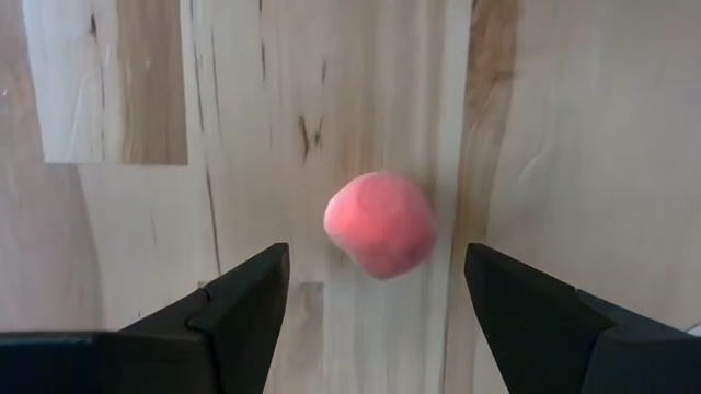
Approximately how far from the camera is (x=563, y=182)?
0.125 metres

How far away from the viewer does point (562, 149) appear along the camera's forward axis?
4.83 inches

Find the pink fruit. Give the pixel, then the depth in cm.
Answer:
(381, 222), 10.3 cm

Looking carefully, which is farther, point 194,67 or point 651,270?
point 651,270

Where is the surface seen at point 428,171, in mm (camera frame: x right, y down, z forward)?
(26, -10, 121)

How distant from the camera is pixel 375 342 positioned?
0.133 m

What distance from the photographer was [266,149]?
0.116 meters

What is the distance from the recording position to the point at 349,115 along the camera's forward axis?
0.116 m

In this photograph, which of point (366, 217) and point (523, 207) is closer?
point (366, 217)

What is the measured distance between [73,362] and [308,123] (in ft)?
0.300

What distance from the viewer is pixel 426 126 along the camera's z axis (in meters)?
0.118

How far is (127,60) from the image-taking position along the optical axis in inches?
4.26

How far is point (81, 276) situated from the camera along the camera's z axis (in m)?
0.120

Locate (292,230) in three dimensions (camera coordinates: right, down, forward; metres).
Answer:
(-0.021, 0.010, 0.122)

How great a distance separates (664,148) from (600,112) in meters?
0.028

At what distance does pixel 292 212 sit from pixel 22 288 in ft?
0.314

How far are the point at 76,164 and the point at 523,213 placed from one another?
0.497 feet
